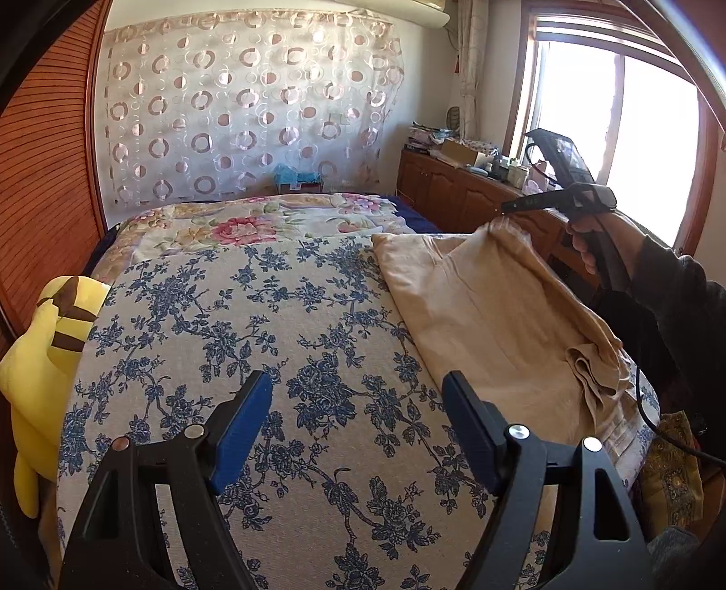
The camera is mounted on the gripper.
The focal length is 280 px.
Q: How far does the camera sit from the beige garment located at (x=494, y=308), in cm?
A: 30.2
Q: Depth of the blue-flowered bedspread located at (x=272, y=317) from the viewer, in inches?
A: 10.1
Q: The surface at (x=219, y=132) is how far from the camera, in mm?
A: 1452
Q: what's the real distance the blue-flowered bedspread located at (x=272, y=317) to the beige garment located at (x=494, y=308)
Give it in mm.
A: 246
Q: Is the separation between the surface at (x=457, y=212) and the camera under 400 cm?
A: Yes
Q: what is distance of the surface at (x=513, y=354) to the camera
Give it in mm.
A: 252
